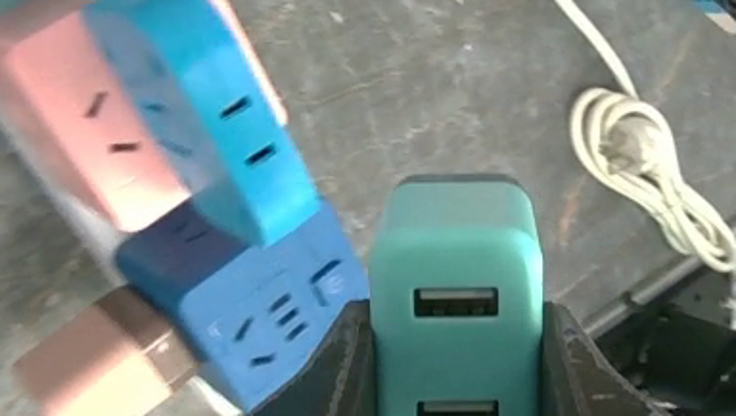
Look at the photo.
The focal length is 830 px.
Prompt: Tell me the distance from the camera to the spot at pixel (229, 305).
Response: Approx. 26.2 cm.

Prompt: Which is farther out, the spot at pixel (616, 92) or the spot at pixel (342, 390)?
Response: The spot at pixel (616, 92).

Prompt: How far is the spot at pixel (616, 92) from the spot at pixel (342, 390)?
Response: Approx. 41.2 cm.

